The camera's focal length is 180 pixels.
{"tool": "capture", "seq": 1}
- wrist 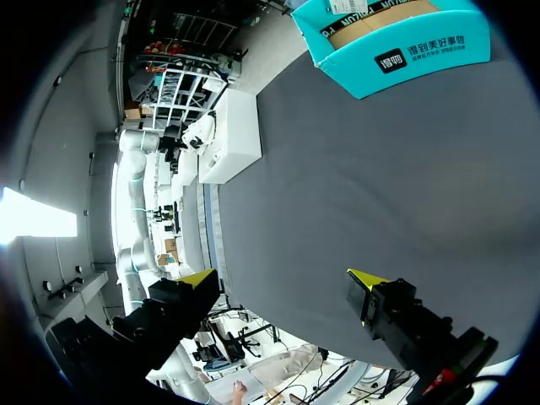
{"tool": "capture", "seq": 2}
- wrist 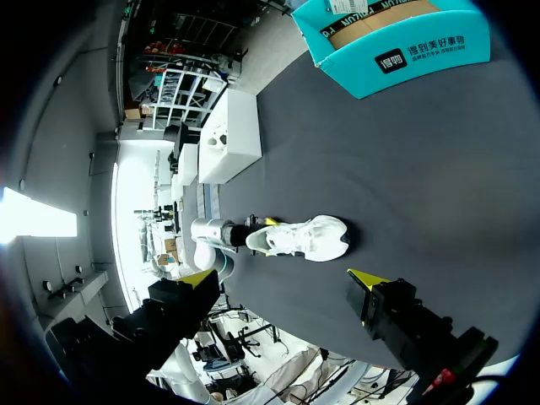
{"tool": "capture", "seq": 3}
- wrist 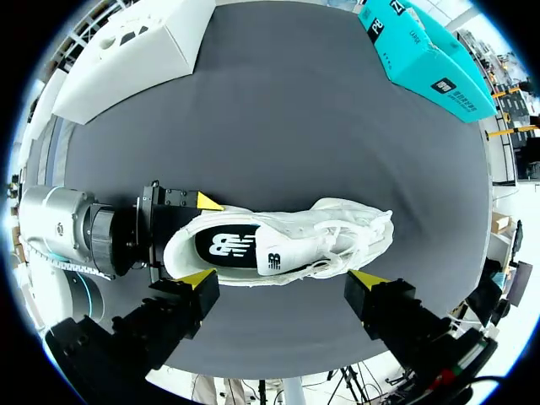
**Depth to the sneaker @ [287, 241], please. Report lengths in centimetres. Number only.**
15.3

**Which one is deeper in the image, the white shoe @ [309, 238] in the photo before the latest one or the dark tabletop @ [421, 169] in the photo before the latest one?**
white shoe

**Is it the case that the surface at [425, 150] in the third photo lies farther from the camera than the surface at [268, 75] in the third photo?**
Yes

